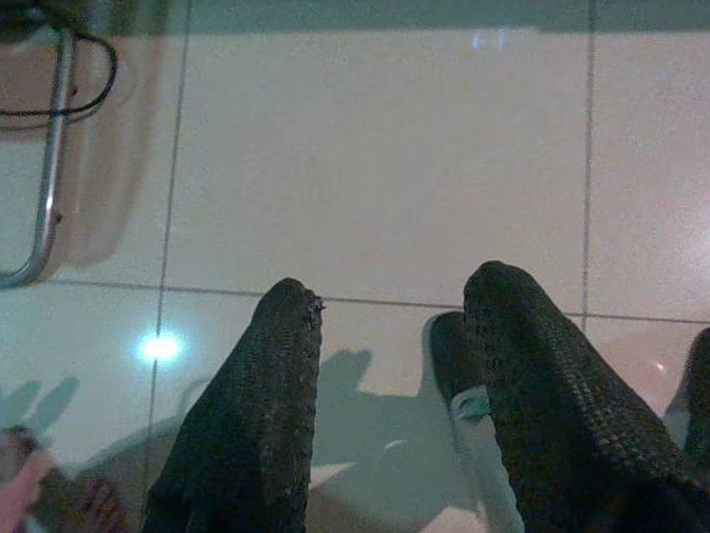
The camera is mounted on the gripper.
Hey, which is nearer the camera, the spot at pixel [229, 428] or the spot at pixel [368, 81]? the spot at pixel [229, 428]
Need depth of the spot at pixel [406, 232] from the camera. approximately 58.9 cm
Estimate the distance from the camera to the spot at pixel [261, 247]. approximately 61.6 cm
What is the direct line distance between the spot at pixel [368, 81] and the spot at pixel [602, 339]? approximately 43.2 cm
